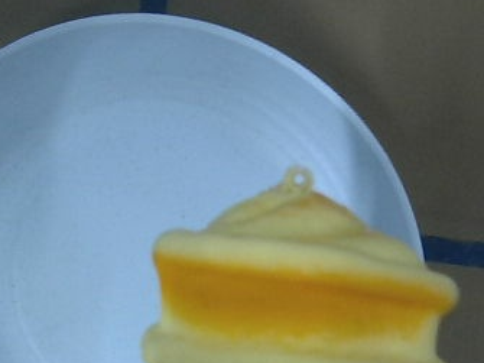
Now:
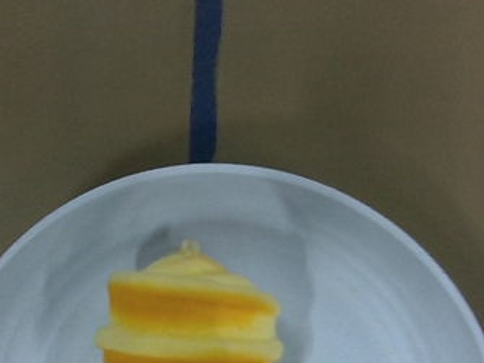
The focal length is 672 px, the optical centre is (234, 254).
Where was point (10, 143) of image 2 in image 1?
out of view
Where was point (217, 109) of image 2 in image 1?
out of view
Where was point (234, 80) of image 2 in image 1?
out of view
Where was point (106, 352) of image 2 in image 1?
moved
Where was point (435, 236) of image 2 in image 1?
[374, 113]
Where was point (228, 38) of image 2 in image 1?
out of view
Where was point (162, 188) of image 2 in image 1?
[108, 37]
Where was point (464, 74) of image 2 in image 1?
out of view
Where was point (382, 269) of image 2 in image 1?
[318, 138]
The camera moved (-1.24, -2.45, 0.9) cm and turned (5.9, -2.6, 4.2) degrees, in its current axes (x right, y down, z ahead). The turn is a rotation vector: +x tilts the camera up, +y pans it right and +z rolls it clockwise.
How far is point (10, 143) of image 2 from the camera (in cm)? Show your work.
Match in image 1: out of view, so can't triangulate
Depth ≈ 25.4 cm
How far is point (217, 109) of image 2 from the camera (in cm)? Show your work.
Match in image 1: out of view, so can't triangulate
Depth ≈ 24.6 cm
